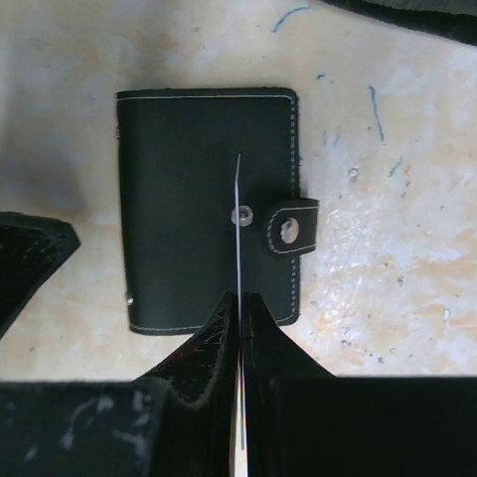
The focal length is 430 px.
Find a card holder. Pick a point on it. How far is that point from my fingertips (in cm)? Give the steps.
Where the fingertips would meet: pixel (244, 300), depth ≈ 14.9 cm
Card holder: pixel (186, 128), depth ≈ 17.6 cm
Ahead = object depth − fingertip depth = 17.6 − 14.9 = 2.7 cm
Right of the fingertips ≈ -2.5 cm
Down from the fingertips ≈ -6.7 cm
Total distance = √(ahead² + right² + down²) = √(2.7² + (-2.5)² + (-6.7)²) = 7.6 cm
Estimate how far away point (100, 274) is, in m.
0.205
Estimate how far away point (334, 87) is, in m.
0.187
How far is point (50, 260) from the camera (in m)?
0.171
